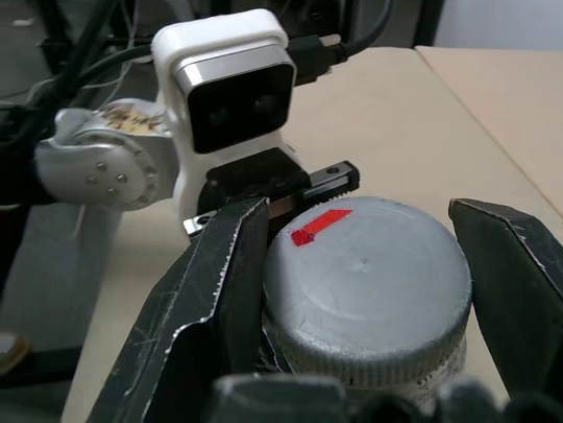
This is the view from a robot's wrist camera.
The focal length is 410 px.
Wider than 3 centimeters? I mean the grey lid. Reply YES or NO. YES
